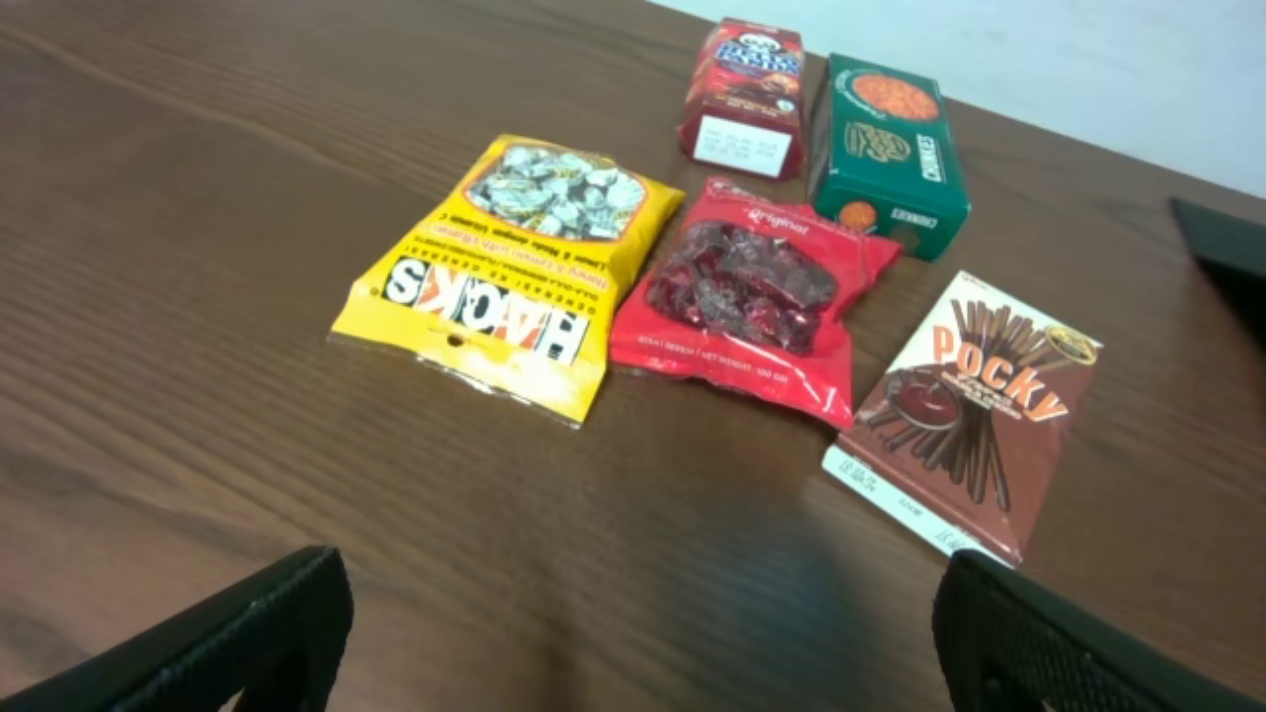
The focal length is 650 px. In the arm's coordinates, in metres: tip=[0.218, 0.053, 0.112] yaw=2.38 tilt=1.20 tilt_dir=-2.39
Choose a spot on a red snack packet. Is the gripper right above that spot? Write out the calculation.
Red snack packet: at (726, 319)
Where the gripper would land: below the picture
Gap right in the picture ≈ 0.053 m
Gap up in the picture ≈ 0.157 m
Picture right, in the arm's axes = (cos(yaw), sin(yaw)) = (cos(2.38), sin(2.38)) = (-0.724, 0.690)
Picture up, in the arm's axes = (-sin(yaw), cos(yaw)) = (-0.690, -0.724)
Move = gap right × picture right + gap up × picture up = 0.053 × (-0.724, 0.690) + 0.157 × (-0.690, -0.724) = (-0.147, -0.077) m
Target = tip + move = (0.218, 0.053) + (-0.147, -0.077) = (0.071, -0.024) m
Distance to move = √((-0.147)² + (-0.077)²) = 0.166 m
Lined up (within 0.02 m)? 0.166 ≥ 0.02, so no
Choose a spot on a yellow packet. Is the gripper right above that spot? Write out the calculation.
Yellow packet: at (499, 285)
Where the gripper would land: below the picture
Gap right in the picture ≈ -0.043 m
Gap up in the picture ≈ 0.167 m
Picture right, in the arm's axes = (cos(yaw), sin(yaw)) = (cos(2.38), sin(2.38)) = (-0.724, 0.690)
Picture up, in the arm's axes = (-sin(yaw), cos(yaw)) = (-0.690, -0.724)
Move = gap right × picture right + gap up × picture up = -0.043 × (-0.724, 0.690) + 0.167 × (-0.690, -0.724) = (-0.084, -0.151) m
Target = tip + move = (0.218, 0.053) + (-0.084, -0.151) = (0.134, -0.098) m
Distance to move = √((-0.084)² + (-0.151)²) = 0.173 m
Lined up (within 0.02 m)? 0.173 ≥ 0.02, so no
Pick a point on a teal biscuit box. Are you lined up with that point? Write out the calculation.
Teal biscuit box: at (885, 175)
Where the gripper would land: below the picture
Gap right in the picture ≈ 0.148 m
Gap up in the picture ≈ 0.269 m
Picture right, in the arm's axes = (cos(yaw), sin(yaw)) = (cos(2.38), sin(2.38)) = (-0.724, 0.690)
Picture up, in the arm's axes = (-sin(yaw), cos(yaw)) = (-0.690, -0.724)
Move = gap right × picture right + gap up × picture up = 0.148 × (-0.724, 0.690) + 0.269 × (-0.690, -0.724) = (-0.293, -0.093) m
Target = tip + move = (0.218, 0.053) + (-0.293, -0.093) = (-0.075, -0.040) m
Distance to move = √((-0.293)² + (-0.093)²) = 0.307 m
Lined up (within 0.02 m)? 0.307 ≥ 0.02, so no
